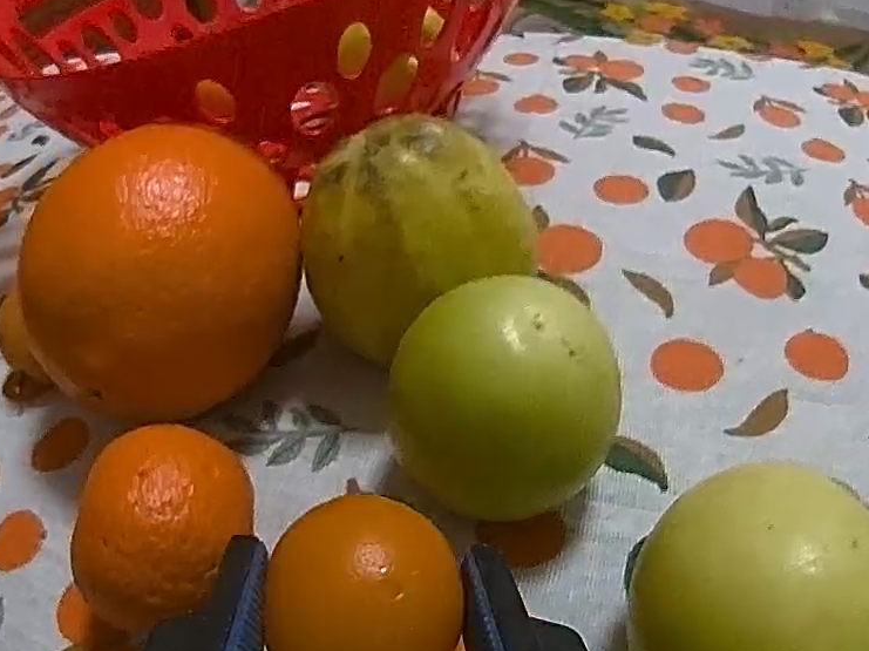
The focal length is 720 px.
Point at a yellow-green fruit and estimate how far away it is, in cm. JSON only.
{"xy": [411, 210], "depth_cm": 16.0}
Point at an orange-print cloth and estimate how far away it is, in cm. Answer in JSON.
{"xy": [827, 269], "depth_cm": 20.2}
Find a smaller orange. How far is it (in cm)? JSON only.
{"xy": [365, 576], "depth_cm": 10.7}
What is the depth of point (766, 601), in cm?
9.2
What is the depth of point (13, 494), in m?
0.191
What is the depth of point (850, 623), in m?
0.084
